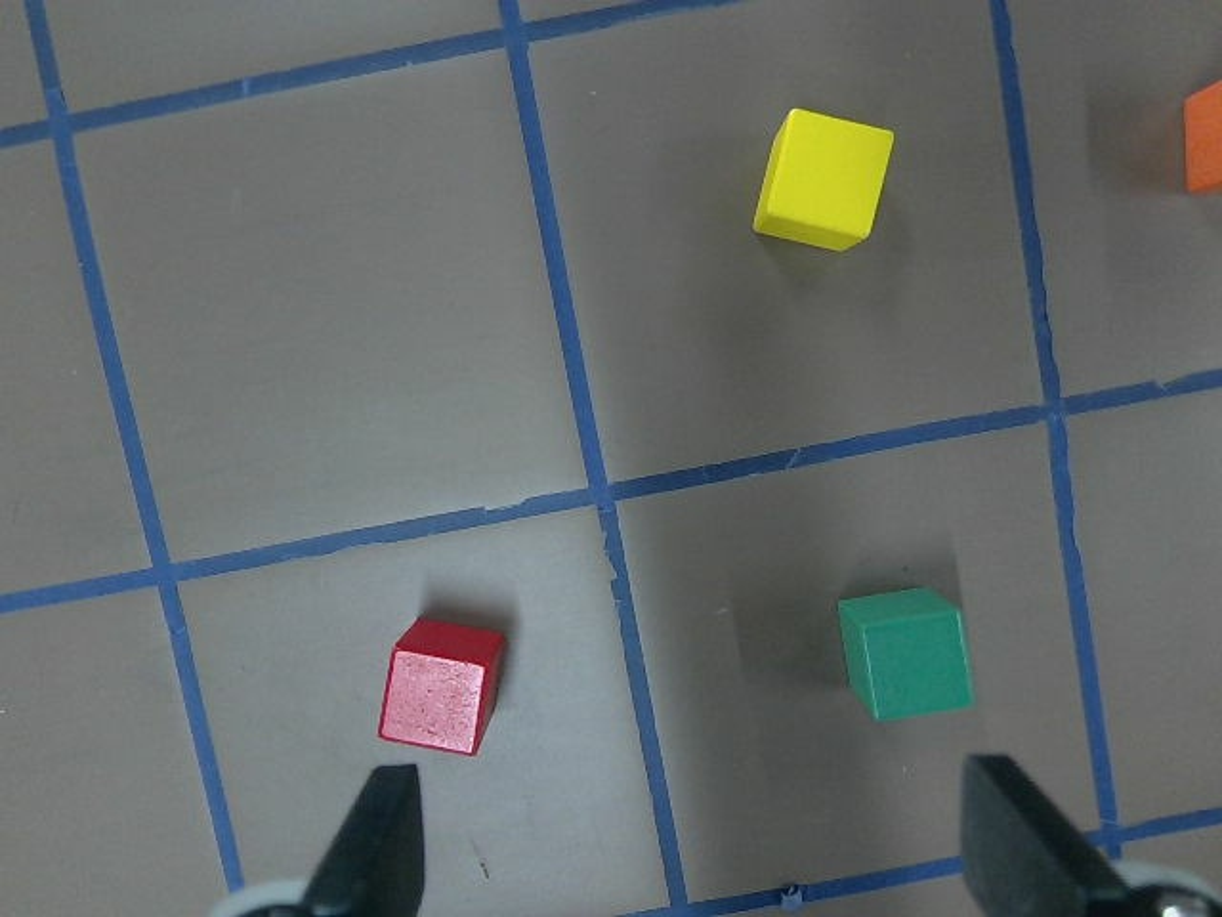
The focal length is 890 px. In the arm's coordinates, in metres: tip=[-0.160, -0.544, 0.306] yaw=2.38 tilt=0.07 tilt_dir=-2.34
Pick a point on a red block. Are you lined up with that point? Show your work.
Red block: pixel (443, 677)
Where the gripper would land: (644, 542)
Gap right in the image: about -0.098 m
Gap up in the image: about -0.055 m
Image right, in the arm's axes = (cos(yaw), sin(yaw)) = (cos(2.38), sin(2.38)) = (-0.724, 0.690)
Image up, in the arm's axes = (-sin(yaw), cos(yaw)) = (-0.690, -0.724)
Move = gap right * image right + gap up * image up = -0.098 * (-0.724, 0.690) + (-0.055) * (-0.690, -0.724) = (0.109, -0.028) m
Target = tip + move = (-0.160, -0.544) + (0.109, -0.028) = (-0.051, -0.572) m
Length of the move = sqrt(0.109^2 + (-0.028)^2) = 0.113 m
Lined up (within 0.02 m)? 0.113 >= 0.02, so no
